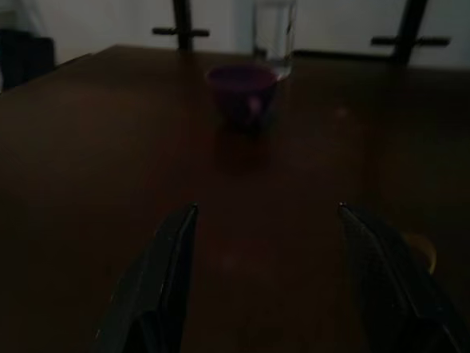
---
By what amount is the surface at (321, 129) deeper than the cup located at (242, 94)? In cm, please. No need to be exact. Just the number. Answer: 6
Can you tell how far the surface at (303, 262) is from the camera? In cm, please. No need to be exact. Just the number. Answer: 25
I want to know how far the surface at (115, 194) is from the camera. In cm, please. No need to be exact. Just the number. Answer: 33
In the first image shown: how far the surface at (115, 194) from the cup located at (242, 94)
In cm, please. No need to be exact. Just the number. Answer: 18
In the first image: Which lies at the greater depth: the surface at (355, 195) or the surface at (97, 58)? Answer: surface at (97, 58)
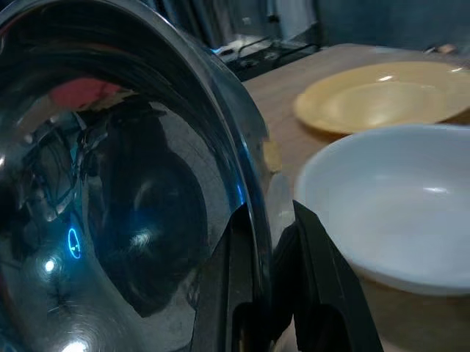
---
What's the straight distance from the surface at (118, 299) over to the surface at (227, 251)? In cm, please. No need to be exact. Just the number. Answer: 10
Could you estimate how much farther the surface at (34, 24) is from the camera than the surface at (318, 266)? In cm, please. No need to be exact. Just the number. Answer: 3
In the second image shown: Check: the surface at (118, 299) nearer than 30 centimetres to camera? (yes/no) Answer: Yes.
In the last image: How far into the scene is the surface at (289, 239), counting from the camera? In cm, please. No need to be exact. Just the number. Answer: 7
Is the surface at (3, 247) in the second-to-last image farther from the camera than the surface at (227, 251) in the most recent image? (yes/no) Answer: Yes.
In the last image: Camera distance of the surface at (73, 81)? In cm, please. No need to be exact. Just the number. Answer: 13
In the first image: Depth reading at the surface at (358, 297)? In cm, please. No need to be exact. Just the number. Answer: 9
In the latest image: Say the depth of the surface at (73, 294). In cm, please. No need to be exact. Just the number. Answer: 15
